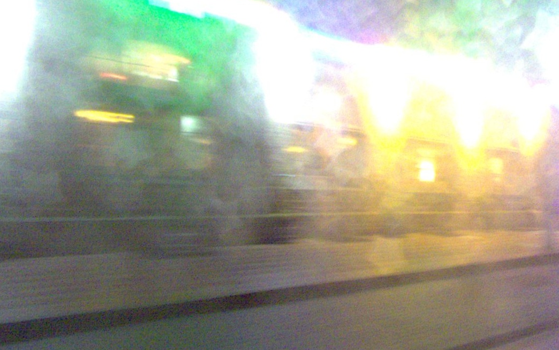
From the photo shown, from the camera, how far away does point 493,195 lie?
17.4 m

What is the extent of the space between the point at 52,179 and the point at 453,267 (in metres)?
7.01

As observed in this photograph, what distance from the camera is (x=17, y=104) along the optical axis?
343 inches

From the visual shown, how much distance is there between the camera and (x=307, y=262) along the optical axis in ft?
29.4

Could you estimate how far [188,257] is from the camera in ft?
30.5

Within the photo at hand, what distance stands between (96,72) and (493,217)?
43.2ft

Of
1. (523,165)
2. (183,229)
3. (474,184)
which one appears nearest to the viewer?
(183,229)

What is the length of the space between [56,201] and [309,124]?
6074 mm

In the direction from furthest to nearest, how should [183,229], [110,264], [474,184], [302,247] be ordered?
[474,184] > [302,247] > [183,229] > [110,264]

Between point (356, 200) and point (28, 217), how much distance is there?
25.2ft

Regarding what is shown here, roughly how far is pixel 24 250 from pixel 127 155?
2.33 meters

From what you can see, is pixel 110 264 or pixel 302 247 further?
pixel 302 247

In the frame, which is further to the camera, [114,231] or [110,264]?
[114,231]

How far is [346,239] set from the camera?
40.6 feet

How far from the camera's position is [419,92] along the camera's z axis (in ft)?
49.8

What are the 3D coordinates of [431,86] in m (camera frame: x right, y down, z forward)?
(4.53, -2.53, 15.55)

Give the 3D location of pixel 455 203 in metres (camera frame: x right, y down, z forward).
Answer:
(5.49, 0.87, 16.16)

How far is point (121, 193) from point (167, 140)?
1.44 m

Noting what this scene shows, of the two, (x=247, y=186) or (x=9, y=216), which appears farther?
(x=247, y=186)

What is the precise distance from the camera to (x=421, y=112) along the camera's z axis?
51.6ft

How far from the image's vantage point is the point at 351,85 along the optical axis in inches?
538

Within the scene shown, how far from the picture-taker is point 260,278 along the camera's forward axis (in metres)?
7.55

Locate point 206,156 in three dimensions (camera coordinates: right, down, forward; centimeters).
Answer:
(-175, -43, 1319)
